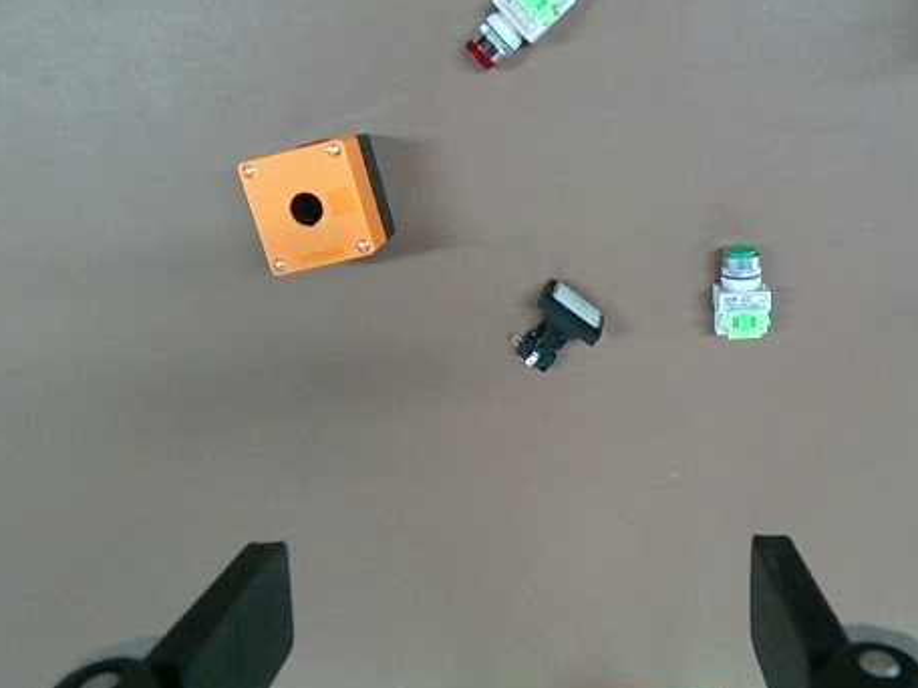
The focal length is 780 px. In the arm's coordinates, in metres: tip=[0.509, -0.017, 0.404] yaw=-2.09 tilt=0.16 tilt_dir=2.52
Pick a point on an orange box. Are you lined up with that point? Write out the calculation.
Orange box: at (317, 200)
Where the gripper would land: (570, 206)
Error right in the image: about -0.165 m
Error up in the image: about 0.017 m
Image right, in the arm's axes = (cos(yaw), sin(yaw)) = (cos(-2.09), sin(-2.09)) = (-0.496, -0.868)
Image up, in the arm's axes = (-sin(yaw), cos(yaw)) = (0.868, -0.496)
Move = error right * image right + error up * image up = -0.165 * (-0.496, -0.868) + 0.017 * (0.868, -0.496) = (0.097, 0.135) m
Goal = tip + move = (0.509, -0.017) + (0.097, 0.135) = (0.606, 0.118) m
Length of the move = sqrt(0.097^2 + 0.135^2) = 0.166 m
Lined up (within 0.02 m)? 0.166 >= 0.02, so no
